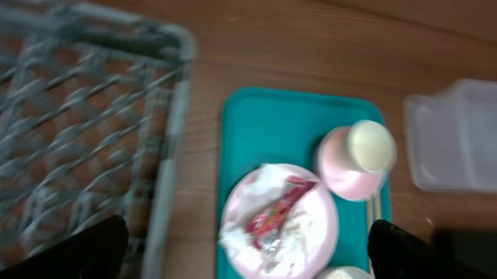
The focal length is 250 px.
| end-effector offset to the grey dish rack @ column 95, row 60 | Left 8.7 inches, up 0.7 inches, forward 11.9 inches. |
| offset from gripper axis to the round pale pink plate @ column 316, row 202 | Right 4.4 inches, down 8.0 inches. |
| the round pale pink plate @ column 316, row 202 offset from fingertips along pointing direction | 10.1 inches. |
